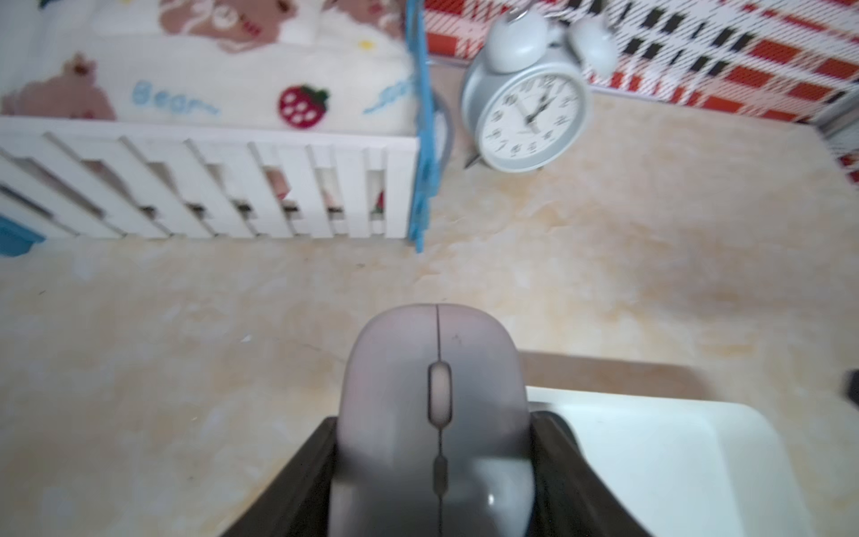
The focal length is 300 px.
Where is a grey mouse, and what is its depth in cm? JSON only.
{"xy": [434, 470], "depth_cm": 7.7}
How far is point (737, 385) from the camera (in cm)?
28.6
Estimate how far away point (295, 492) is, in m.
0.066
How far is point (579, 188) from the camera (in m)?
0.345
